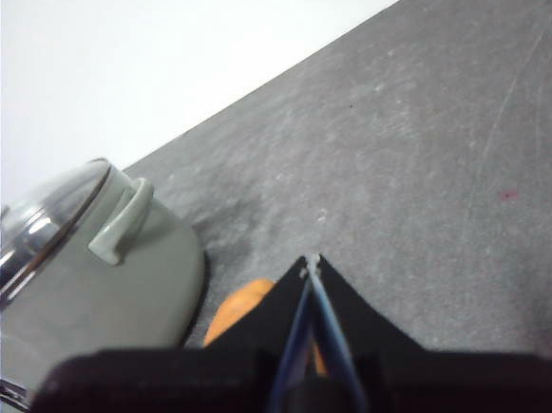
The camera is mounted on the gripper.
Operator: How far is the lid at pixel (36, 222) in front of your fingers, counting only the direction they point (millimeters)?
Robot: About 282 millimeters, forward only.
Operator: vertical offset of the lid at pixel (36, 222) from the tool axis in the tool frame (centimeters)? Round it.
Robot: Shift 12 centimeters down.
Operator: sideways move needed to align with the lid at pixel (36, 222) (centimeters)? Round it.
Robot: Around 28 centimeters left.
